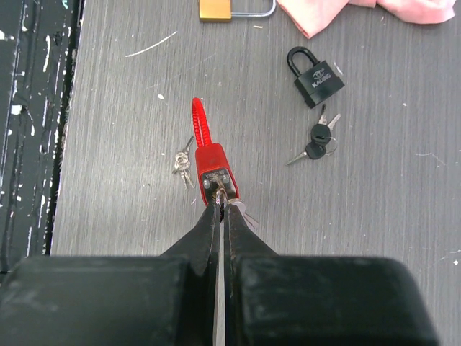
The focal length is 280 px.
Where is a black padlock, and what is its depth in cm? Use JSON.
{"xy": [319, 82], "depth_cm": 39.7}
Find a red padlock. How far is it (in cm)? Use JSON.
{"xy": [215, 174], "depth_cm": 14.5}
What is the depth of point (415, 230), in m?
0.437
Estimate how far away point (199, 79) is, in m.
0.400
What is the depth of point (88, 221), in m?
0.370
